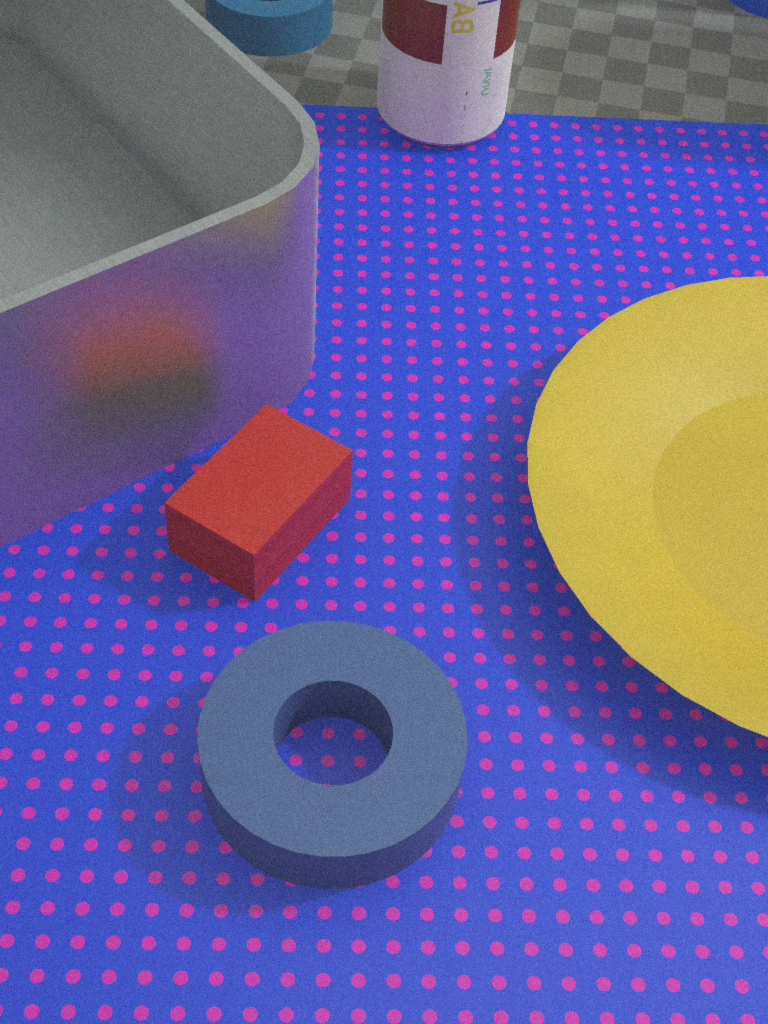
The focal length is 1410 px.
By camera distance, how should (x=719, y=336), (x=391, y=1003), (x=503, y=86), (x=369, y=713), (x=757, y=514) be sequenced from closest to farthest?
(x=391, y=1003), (x=369, y=713), (x=757, y=514), (x=719, y=336), (x=503, y=86)

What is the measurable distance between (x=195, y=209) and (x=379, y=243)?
70mm

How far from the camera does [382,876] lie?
14.53 inches

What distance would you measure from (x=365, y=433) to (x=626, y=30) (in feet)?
0.909

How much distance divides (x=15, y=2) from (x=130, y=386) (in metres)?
0.246

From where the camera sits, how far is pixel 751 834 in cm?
38.5

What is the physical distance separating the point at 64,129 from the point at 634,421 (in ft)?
0.853

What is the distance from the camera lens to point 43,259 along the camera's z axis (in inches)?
20.17

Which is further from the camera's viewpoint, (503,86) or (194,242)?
(503,86)

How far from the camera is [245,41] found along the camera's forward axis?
1.980 ft

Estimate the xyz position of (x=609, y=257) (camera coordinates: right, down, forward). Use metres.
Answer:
(0.085, -0.096, 0.535)

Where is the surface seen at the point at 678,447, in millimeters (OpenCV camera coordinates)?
(98, -21, 469)

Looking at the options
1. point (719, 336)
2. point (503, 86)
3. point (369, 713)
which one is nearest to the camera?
point (369, 713)

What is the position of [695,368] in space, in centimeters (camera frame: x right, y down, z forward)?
(10.7, -4.9, 48.6)

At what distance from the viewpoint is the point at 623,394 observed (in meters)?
0.472

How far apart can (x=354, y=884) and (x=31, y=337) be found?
0.556 ft

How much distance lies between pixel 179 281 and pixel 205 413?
0.192ft

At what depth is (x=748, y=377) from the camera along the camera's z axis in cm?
48.9

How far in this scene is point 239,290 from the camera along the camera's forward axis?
42.2 centimetres

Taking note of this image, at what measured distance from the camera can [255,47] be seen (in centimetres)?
60.4

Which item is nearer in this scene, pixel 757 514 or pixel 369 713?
pixel 369 713

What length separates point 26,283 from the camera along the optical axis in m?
0.504
